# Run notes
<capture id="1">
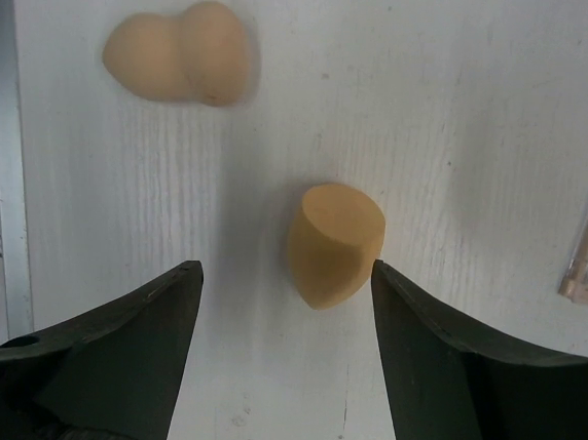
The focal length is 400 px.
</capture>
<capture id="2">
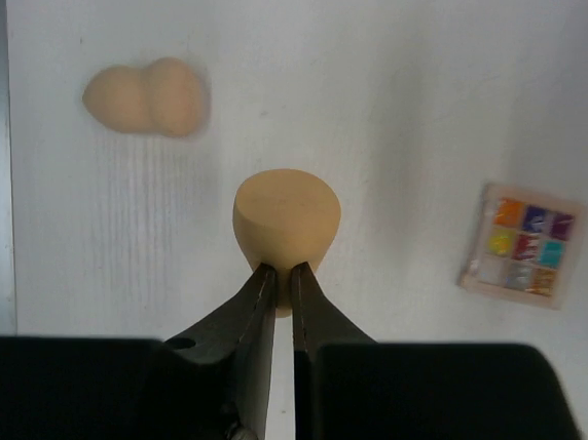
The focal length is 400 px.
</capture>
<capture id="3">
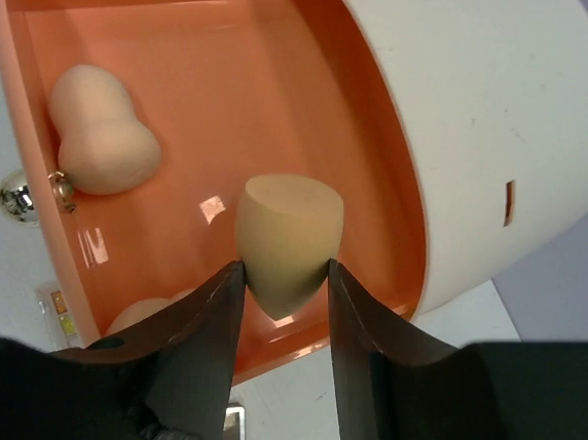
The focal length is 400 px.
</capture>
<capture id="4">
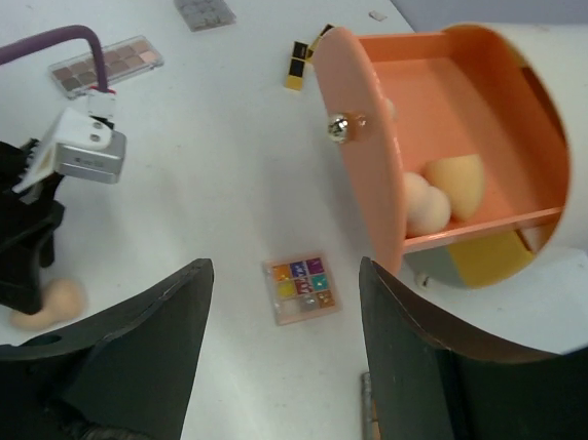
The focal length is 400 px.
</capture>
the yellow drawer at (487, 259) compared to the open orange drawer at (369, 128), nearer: The open orange drawer.
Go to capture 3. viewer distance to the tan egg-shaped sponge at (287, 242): 13.1 cm.
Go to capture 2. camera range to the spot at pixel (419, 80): 25.6 cm.
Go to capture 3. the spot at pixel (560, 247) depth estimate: 40.7 cm.
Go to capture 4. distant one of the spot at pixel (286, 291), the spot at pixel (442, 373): The spot at pixel (286, 291).
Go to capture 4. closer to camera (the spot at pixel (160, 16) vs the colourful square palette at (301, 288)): The colourful square palette at (301, 288).
